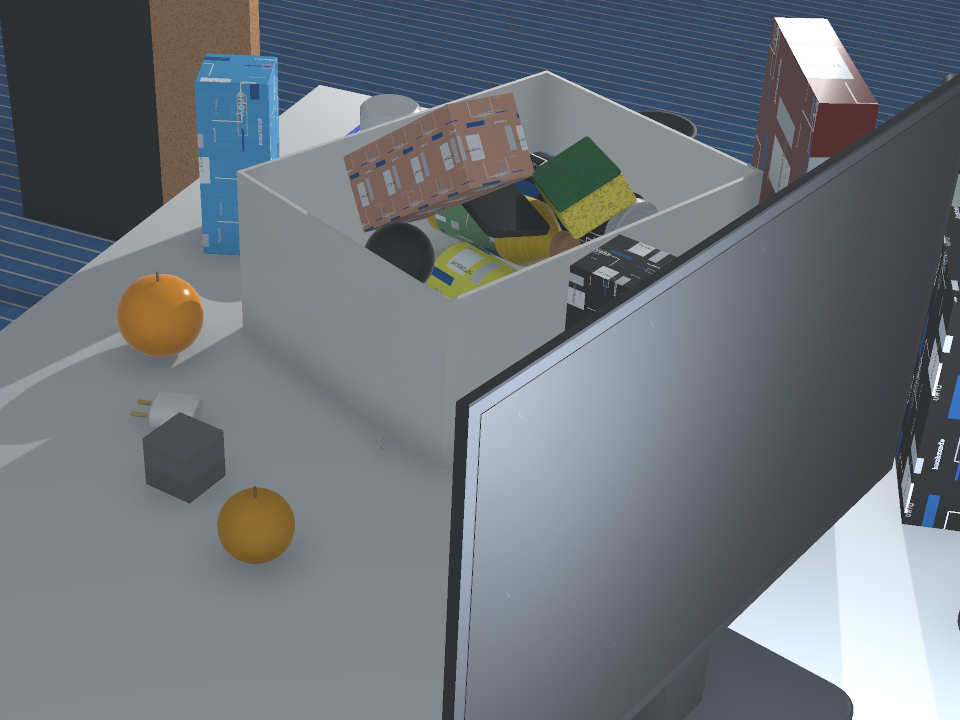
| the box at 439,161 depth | 141 cm. |
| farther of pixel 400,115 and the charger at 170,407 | Pixel 400,115. |
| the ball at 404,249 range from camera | 149 cm. |
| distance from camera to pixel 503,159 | 140 cm. |
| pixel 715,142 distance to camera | 398 cm. |
